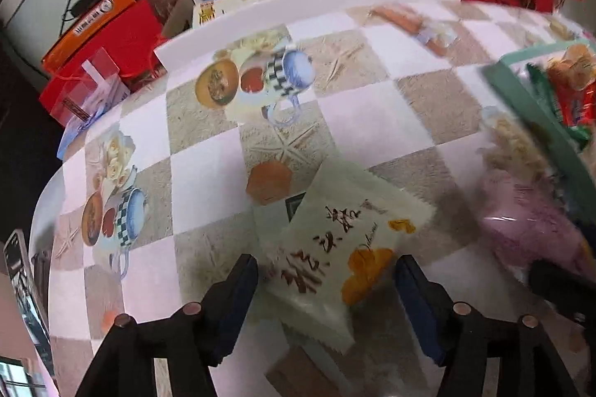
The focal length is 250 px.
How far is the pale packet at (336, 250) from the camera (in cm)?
12.4
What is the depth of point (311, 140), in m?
0.17
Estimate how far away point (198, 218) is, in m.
0.15
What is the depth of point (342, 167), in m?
0.14
